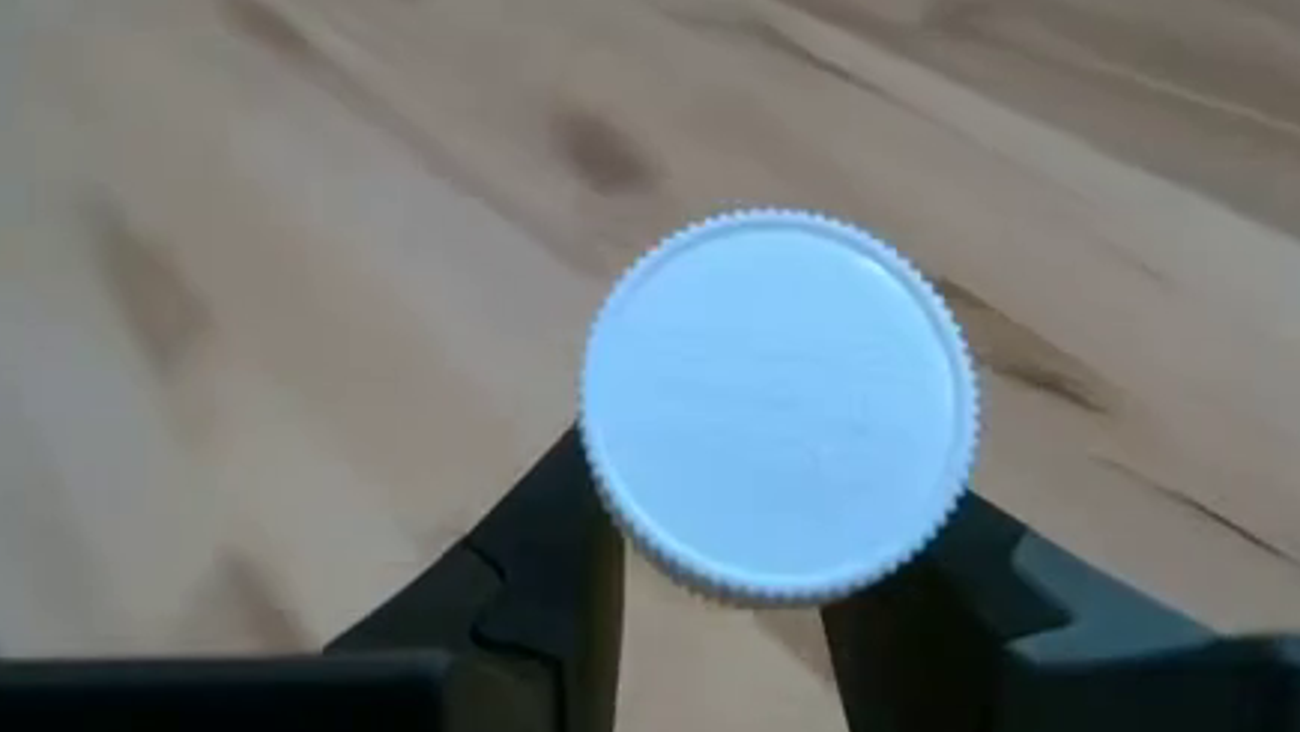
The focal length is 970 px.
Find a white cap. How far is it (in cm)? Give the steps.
Location: (778, 371)
Endpoints: (581, 407), (975, 407)
Span in the image = 975 - 581 = 394 px
Real span ≈ 2.6 cm
Depth = focal length × real span / span in the image = 970 × 2.6 / 394 = 6.4 cm
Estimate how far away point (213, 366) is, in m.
0.32
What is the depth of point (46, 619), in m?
0.31
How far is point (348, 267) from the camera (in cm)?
30.8
